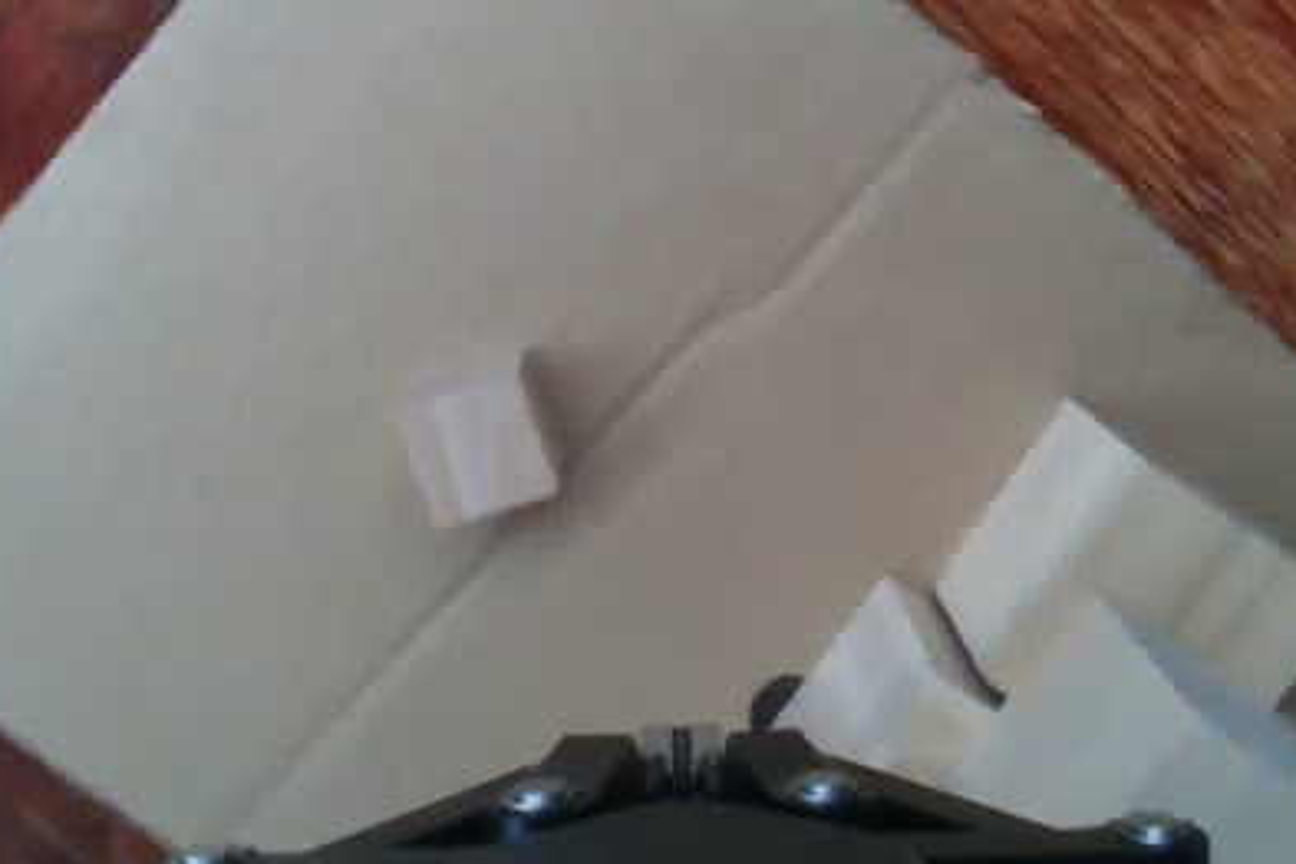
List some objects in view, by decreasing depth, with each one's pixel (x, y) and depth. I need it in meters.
- wooden block: [895, 690]; 0.344 m
- wooden block: [479, 450]; 0.342 m

